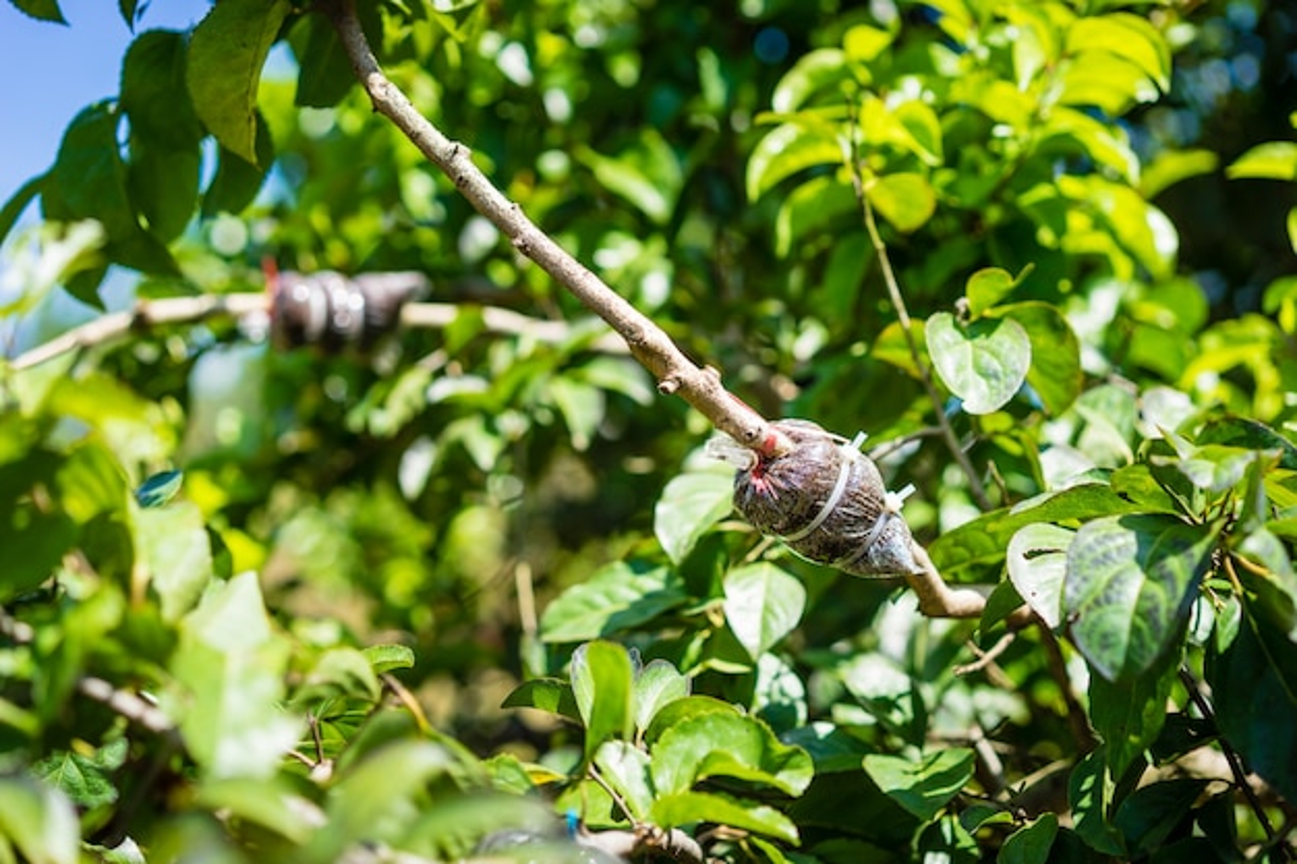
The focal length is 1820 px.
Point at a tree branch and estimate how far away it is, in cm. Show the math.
Location: (260, 307)
Edge pixels: (15, 357), (620, 340)
Size in the image = √((620 − 15)² + (357 − 340)²) = 605 px
Real size ≈ 43.9 cm
Distance from the camera = focal length × real size / size in the image = 1820 × 43.9 / 605 = 132.1 cm
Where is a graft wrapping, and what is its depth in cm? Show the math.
Location: (821, 502)
Edge pixels: (717, 436), (920, 568)
Size in the image = √((920 − 717)² + (568 − 436)²) = 242 px
Real size ≈ 10.2 cm
Distance from the camera = focal length × real size / size in the image = 1820 × 10.2 / 242 = 76.7 cm
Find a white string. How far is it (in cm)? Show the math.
Location: (836, 492)
Edge pixels: (796, 541), (862, 434)
Size in the image = √((862 − 796)² + (541 − 434)²) = 126 px
Real size ≈ 5.4 cm
Distance from the camera = focal length × real size / size in the image = 1820 × 5.4 / 126 = 78.0 cm
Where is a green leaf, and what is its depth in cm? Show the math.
Location: (1018, 516)
Edge pixels: (929, 554), (1113, 492)
Size in the image = √((1113 − 929)² + (554 − 492)²) = 194 px
Real size ≈ 8.7 cm
Distance from the camera = focal length × real size / size in the image = 1820 × 8.7 / 194 = 81.6 cm
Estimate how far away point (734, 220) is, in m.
1.421
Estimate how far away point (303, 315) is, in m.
1.279
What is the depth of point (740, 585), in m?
0.902
